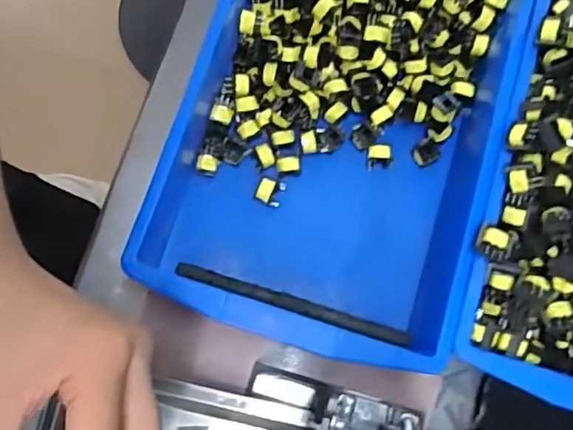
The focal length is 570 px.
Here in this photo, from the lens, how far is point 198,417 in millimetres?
441

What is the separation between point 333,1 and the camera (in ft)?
1.51

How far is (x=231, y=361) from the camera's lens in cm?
45.0

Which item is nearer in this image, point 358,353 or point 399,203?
point 358,353

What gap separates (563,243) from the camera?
391 mm

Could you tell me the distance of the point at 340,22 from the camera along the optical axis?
48.2cm

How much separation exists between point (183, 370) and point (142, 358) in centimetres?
19.4

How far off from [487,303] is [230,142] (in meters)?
0.24

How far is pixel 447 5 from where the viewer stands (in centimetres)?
48.3

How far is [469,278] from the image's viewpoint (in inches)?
15.76

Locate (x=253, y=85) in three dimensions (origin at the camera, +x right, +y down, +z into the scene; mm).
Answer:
(-27, -107, 473)

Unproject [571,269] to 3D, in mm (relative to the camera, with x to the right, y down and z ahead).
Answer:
(188, 36, 375)

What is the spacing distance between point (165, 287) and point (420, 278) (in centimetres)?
21.4

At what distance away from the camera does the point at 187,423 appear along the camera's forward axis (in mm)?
440

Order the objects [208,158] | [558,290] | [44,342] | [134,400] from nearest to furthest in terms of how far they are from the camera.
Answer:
[44,342] → [134,400] → [558,290] → [208,158]

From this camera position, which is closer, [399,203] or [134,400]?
[134,400]

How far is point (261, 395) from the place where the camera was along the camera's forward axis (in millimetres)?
442

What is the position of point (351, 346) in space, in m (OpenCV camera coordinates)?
(0.044, 0.089, 0.389)

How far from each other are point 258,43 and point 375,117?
0.391 feet

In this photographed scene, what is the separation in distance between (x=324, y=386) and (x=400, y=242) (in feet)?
0.44

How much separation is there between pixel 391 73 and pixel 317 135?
0.270ft

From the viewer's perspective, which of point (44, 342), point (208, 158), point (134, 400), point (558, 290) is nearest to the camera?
point (44, 342)
